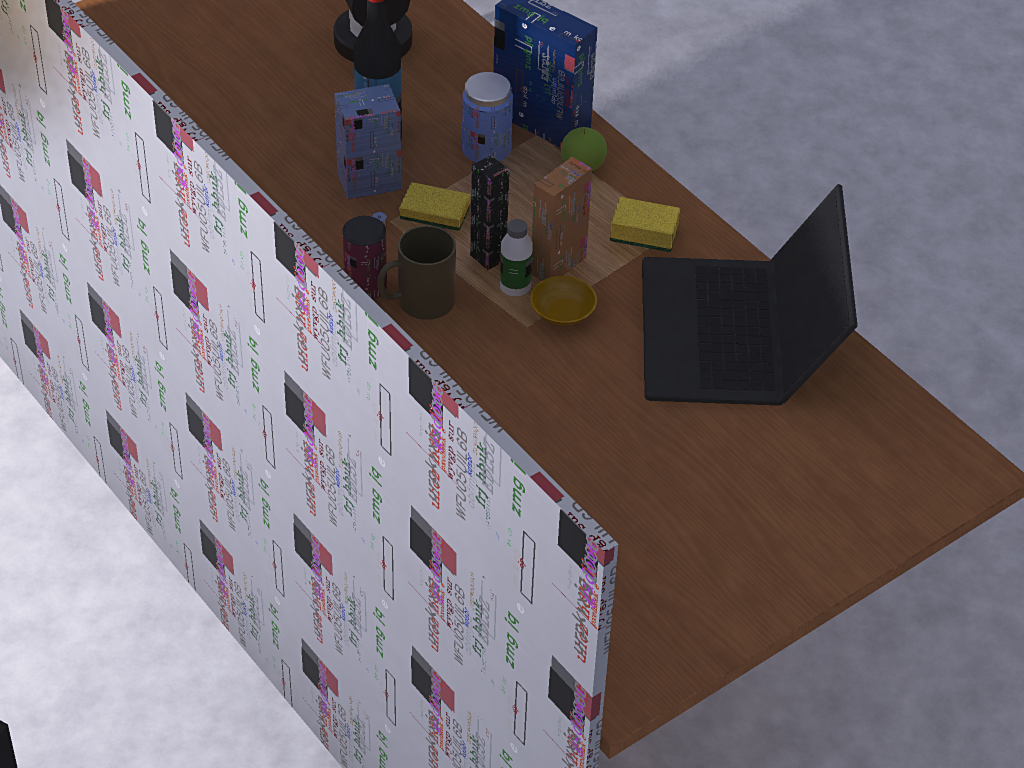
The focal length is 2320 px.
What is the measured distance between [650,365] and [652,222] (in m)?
0.287

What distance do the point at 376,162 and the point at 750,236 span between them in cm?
124.2

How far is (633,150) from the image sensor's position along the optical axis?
3823 mm

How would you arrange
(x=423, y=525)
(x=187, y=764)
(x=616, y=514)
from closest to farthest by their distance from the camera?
1. (x=423, y=525)
2. (x=616, y=514)
3. (x=187, y=764)

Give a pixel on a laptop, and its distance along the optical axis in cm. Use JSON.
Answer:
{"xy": [749, 317], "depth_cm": 354.0}

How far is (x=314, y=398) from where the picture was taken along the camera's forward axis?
318.7cm

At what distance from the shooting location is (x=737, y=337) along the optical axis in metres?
3.509

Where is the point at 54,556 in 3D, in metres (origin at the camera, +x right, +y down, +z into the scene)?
(-0.807, 0.304, 4.083)

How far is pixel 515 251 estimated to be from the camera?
3511mm

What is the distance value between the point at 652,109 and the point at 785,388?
1669 millimetres

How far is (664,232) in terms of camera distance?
3627 mm

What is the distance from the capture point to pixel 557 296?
3570mm

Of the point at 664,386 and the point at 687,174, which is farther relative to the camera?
the point at 687,174

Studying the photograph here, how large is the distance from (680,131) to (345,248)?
62.52 inches

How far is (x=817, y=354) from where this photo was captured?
132.61 inches

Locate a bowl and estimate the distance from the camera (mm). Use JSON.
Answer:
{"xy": [563, 300], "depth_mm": 3567}

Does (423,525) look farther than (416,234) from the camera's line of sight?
No

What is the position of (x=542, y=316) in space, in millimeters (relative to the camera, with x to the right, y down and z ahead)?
(46, -102, 3507)

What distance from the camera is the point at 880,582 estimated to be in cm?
322.1
